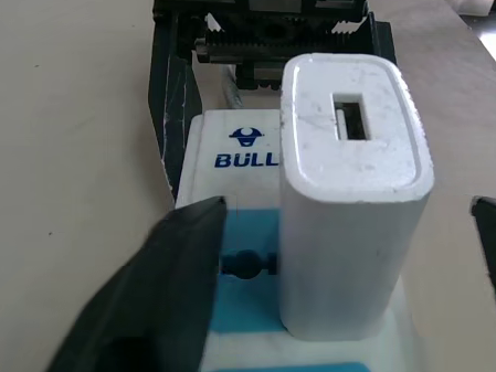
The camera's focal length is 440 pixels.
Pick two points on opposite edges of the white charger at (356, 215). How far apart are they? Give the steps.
True size: about 6.0 cm
Edge pixels: (355, 339), (358, 55)
Size in the image = sqrt((358 - 355)^2 + (339 - 55)^2) = 284 px
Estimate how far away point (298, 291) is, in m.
0.081
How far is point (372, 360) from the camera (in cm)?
9.2
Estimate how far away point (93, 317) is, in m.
0.066
